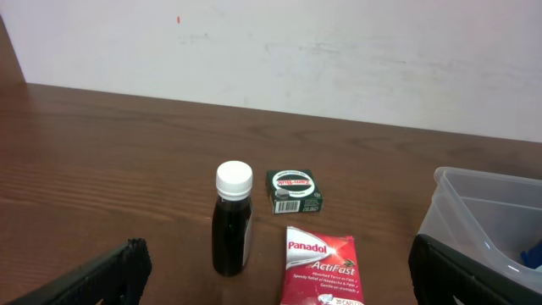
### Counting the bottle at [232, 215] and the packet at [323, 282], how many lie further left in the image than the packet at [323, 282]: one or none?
one

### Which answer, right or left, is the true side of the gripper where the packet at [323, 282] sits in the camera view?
right

